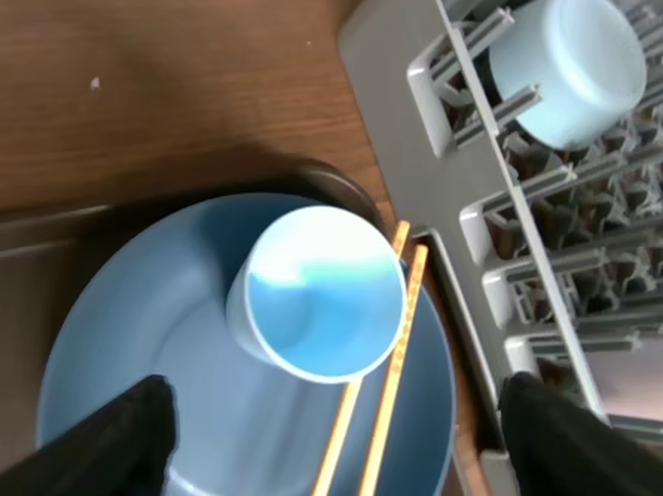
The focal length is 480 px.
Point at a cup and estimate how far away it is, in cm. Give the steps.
Pixel: (570, 49)
Edges: (528, 4), (609, 126)
Span in pixels = sqrt((609 - 528)**2 + (126 - 4)**2) = 146 px
True span ~ 10.3 cm
Distance from the camera = focal length * true span / span in pixels = 480 * 10.3 / 146 = 33.9 cm
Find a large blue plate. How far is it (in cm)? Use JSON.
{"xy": [143, 327], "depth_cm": 24.6}
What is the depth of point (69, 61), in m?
0.276
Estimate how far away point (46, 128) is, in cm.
26.2
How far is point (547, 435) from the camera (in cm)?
7.2
